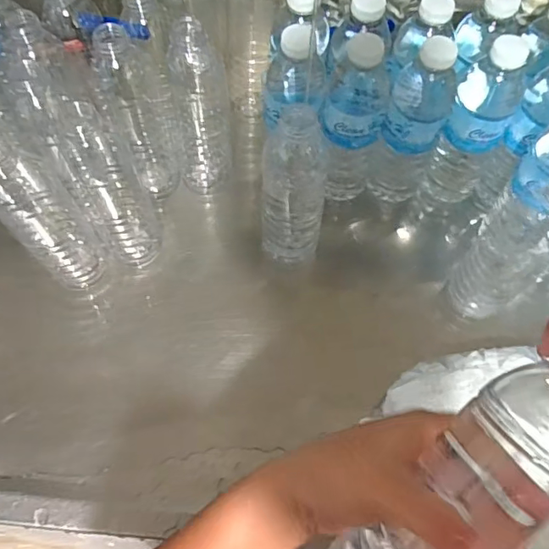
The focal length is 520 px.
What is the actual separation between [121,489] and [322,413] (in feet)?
0.663

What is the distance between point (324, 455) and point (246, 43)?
496 millimetres

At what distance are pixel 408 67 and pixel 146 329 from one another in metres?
0.384

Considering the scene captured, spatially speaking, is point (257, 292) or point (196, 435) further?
point (257, 292)

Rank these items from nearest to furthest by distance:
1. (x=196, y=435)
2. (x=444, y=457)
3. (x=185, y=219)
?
1. (x=444, y=457)
2. (x=196, y=435)
3. (x=185, y=219)

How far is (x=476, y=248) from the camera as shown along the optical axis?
1.949 ft

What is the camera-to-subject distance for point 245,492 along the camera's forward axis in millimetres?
283

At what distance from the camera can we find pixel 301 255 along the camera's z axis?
584 millimetres

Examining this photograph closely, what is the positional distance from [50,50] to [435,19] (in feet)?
1.243

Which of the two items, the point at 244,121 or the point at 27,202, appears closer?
the point at 27,202

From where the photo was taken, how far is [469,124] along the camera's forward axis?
0.502 meters

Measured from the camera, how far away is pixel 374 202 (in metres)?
0.620

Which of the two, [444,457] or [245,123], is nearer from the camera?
[444,457]

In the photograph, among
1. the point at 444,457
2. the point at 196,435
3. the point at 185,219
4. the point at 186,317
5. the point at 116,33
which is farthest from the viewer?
the point at 185,219

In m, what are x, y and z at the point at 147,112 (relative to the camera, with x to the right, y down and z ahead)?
(-0.139, -0.178, 0.567)

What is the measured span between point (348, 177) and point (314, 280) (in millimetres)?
127

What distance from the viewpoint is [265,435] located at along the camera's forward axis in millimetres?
509

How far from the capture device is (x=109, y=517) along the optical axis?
449 millimetres

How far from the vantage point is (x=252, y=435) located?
51.0 centimetres

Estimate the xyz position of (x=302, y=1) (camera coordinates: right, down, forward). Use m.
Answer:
(0.027, -0.255, 0.481)

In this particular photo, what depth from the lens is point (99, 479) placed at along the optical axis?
18.27 inches

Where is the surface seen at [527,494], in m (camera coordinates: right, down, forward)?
(0.127, 0.111, 0.259)

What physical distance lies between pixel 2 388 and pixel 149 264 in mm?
195
